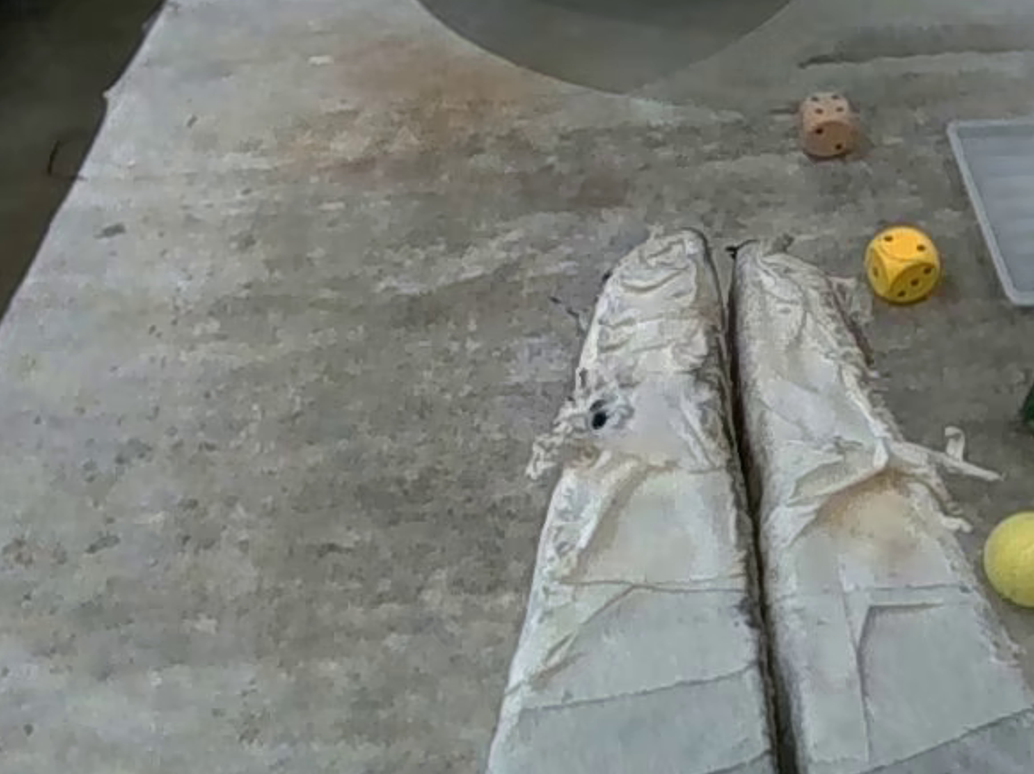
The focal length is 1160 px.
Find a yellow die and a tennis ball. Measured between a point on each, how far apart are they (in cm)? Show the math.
Yellow die: pixel (898, 256), depth ≈ 100.5 cm
Tennis ball: pixel (1033, 554), depth ≈ 77.5 cm
Difference in the image plane ≈ 22.1 cm
Depth difference = 100.5 − 77.5 = 23.0 cm
Distance = √(difference in the image plane² + depth difference²) = √(22.1² + 23.0²) = 31.9 cm
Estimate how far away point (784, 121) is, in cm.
123.2
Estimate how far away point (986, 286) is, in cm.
103.4
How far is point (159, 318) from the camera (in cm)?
108.7
